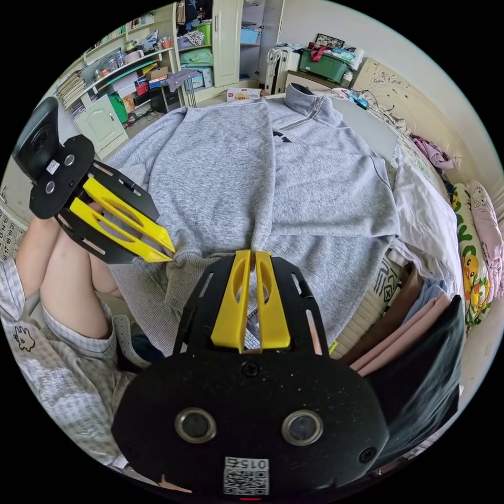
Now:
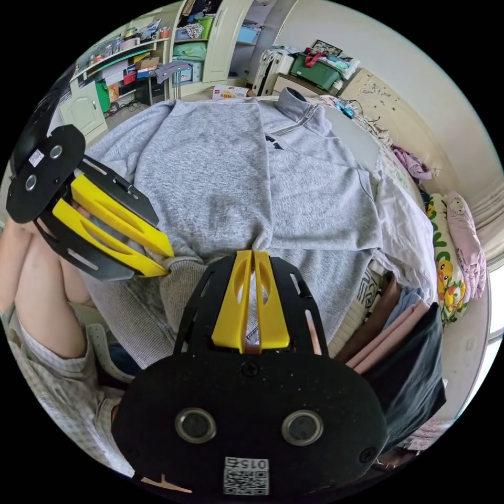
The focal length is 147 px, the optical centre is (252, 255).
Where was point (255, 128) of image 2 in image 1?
[263, 125]
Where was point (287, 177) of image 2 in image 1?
[295, 168]
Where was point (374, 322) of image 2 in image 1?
[392, 316]
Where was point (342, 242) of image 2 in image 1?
[353, 227]
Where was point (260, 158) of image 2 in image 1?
[266, 150]
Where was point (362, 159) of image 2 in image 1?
[377, 147]
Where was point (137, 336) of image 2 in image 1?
[150, 313]
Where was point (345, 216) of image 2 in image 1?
[359, 202]
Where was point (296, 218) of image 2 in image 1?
[303, 206]
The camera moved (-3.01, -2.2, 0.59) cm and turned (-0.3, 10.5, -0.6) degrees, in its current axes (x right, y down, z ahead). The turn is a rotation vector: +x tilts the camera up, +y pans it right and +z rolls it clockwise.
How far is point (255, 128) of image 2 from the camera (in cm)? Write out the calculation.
Match in image 1: (263, 125)
Lens distortion: too large to triangulate
Depth by eye: about 28.2 cm
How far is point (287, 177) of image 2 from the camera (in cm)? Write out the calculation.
Match in image 1: (295, 168)
Lens distortion: too large to triangulate
Depth by eye: about 25.7 cm
